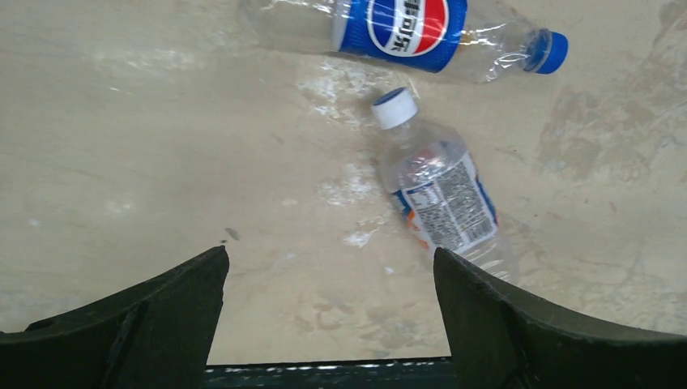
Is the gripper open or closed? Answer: open
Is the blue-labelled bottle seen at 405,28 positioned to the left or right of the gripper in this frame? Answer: right
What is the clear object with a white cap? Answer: a plastic bottle
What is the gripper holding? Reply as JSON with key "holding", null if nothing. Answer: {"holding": null}
